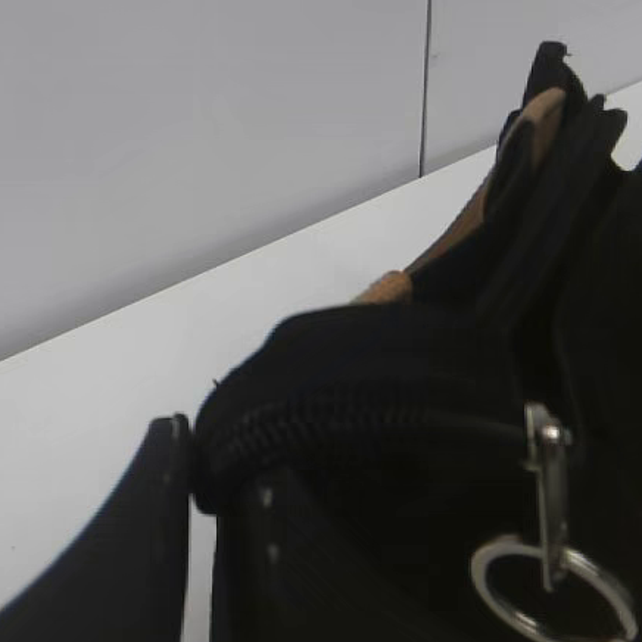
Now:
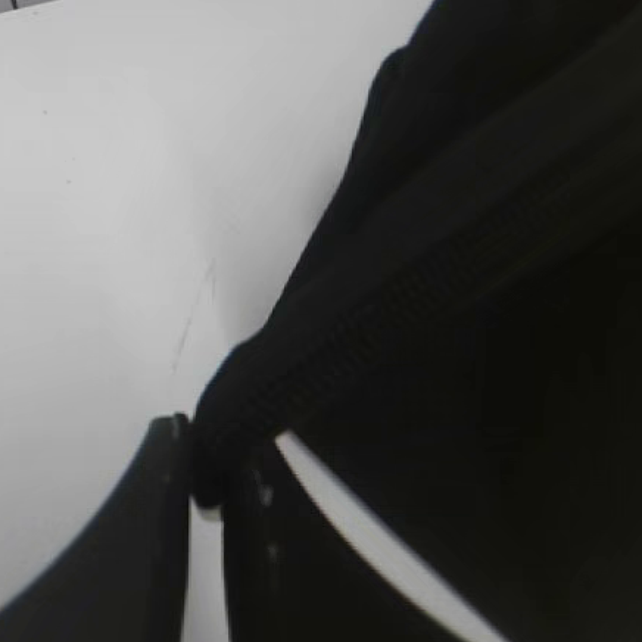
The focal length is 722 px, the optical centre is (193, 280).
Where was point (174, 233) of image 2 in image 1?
hidden
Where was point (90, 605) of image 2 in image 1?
on the gripper
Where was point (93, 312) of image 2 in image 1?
out of view
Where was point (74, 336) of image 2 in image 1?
out of view
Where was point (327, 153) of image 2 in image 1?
hidden
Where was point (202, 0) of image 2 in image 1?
[118, 345]
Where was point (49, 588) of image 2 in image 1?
on the gripper
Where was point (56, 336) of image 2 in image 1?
out of view
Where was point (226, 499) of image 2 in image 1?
on the gripper
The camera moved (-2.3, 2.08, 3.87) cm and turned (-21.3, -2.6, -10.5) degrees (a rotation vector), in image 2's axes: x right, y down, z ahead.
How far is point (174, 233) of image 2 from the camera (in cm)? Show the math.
Match in image 1: hidden, so can't triangulate
Estimated depth ≈ 32.1 cm
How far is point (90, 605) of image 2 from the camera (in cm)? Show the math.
Match in image 1: it moves with the camera, so can't triangulate
Estimated depth ≈ 6.9 cm
